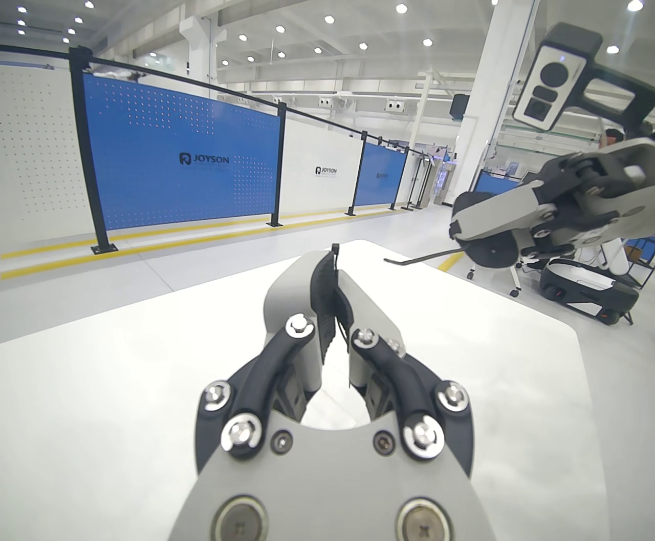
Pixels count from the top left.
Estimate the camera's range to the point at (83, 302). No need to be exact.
120cm

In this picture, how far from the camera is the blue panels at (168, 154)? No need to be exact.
167cm

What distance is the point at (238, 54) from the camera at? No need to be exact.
535cm

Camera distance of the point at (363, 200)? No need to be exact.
376cm

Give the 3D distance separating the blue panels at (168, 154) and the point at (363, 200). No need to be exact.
266cm

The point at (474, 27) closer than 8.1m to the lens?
yes

